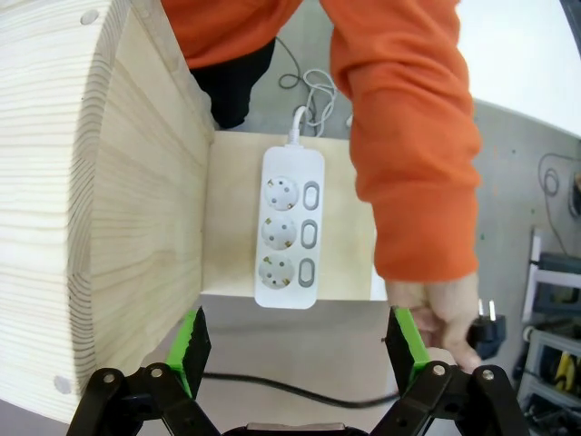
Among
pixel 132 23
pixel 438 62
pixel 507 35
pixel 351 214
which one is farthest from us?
pixel 507 35

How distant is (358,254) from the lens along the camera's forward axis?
0.398 meters

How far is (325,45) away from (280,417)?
1.481 metres

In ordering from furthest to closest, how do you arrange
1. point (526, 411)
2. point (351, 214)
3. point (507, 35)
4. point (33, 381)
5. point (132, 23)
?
point (526, 411), point (507, 35), point (351, 214), point (132, 23), point (33, 381)

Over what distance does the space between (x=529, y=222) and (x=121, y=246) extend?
6.351 feet

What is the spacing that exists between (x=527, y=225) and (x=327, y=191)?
5.442ft

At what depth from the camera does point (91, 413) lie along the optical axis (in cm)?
6.9

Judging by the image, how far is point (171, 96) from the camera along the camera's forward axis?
20.4cm

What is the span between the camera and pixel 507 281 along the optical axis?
1453 millimetres

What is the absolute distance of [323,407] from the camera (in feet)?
1.458

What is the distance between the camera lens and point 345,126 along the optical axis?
54.15 inches

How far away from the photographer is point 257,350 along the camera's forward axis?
0.437 m

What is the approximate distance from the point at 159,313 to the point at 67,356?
0.117 meters

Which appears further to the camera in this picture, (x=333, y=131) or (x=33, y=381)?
(x=333, y=131)

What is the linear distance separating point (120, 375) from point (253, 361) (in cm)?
37.6

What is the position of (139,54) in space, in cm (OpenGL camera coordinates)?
(-7.5, 8.5, -13.5)

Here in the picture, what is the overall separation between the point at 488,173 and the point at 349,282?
1.454 m

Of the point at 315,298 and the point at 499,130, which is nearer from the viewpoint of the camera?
the point at 315,298

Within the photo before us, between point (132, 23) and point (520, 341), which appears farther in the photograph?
point (520, 341)

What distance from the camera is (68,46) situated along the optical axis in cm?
9.2

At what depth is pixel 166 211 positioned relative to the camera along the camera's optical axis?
0.220m

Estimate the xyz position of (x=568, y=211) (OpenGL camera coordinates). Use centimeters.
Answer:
(174.3, 9.2, -153.4)

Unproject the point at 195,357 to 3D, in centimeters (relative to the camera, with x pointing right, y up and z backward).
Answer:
(-3.5, -4.9, -11.2)
